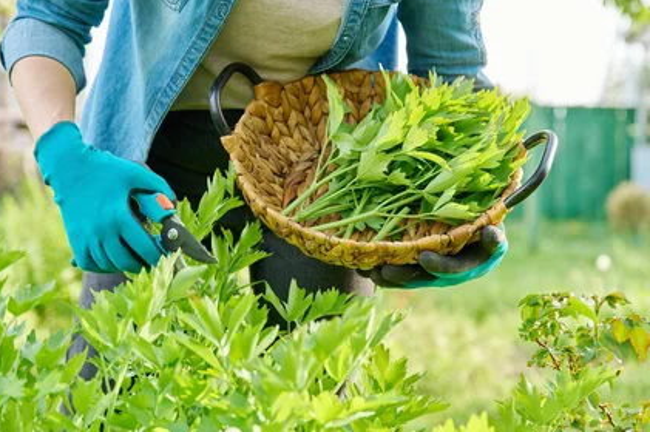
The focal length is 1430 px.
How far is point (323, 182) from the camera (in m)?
1.628
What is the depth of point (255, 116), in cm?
172.2
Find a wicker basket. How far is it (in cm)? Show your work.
Pixel: (298, 147)
Edge pixels: (212, 113), (499, 221)
Size in the image = √((499 - 212)² + (221 - 113)²) = 307 px
True size ≈ 36.6 cm
Distance from the camera = focal length · true size / size in the image = 1430 · 36.6 / 307 = 170.5 cm
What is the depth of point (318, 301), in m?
1.314
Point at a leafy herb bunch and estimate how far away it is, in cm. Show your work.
Pixel: (413, 158)
Edge pixels: (283, 210), (527, 114)
Size in the image = √((527 - 283)² + (210 - 114)²) = 262 px
True size ≈ 29.7 cm
Distance from the camera = focal length · true size / size in the image = 1430 · 29.7 / 262 = 162.1 cm
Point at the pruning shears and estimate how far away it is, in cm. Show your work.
Pixel: (170, 229)
Edge pixels: (136, 193), (204, 263)
Size in the image = √((204 - 136)² + (263 - 193)²) = 98 px
True size ≈ 9.6 cm
Distance from the camera = focal length · true size / size in the image = 1430 · 9.6 / 98 = 140.1 cm
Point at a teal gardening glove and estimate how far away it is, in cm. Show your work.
Pixel: (99, 201)
Edge pixels: (53, 127), (142, 267)
Size in the image = √((142 - 53)² + (267 - 127)²) = 166 px
True size ≈ 18.2 cm
Distance from the camera = focal length · true size / size in the image = 1430 · 18.2 / 166 = 156.8 cm
